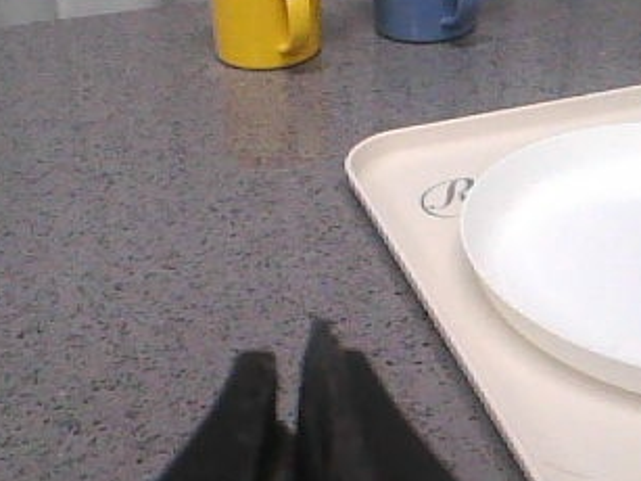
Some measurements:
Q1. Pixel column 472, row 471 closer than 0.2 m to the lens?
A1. no

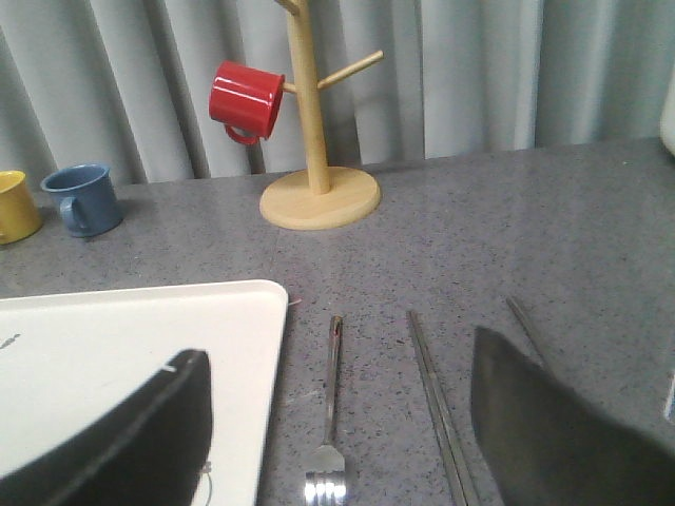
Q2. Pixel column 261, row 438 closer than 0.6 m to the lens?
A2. yes

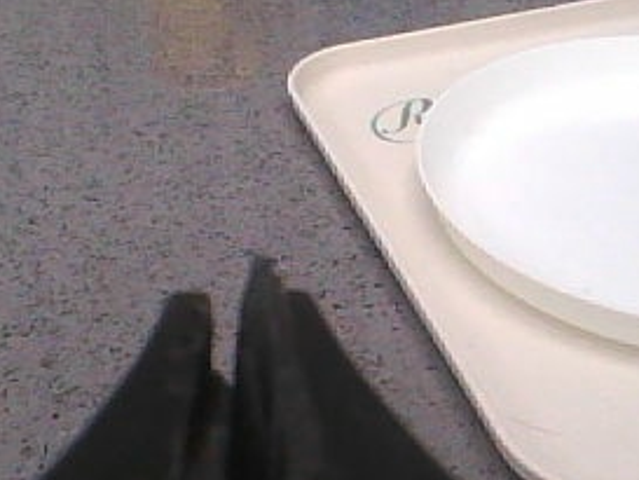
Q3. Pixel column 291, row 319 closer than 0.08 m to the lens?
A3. no

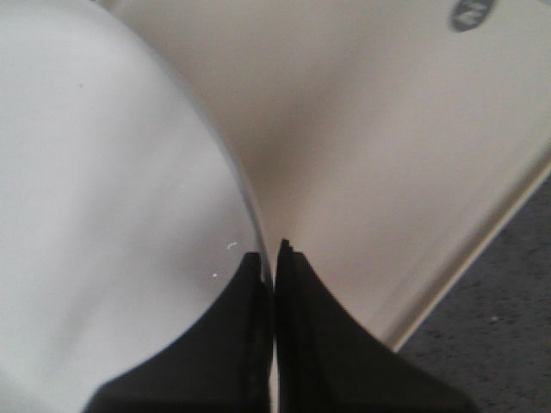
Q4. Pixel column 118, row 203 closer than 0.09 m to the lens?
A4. no

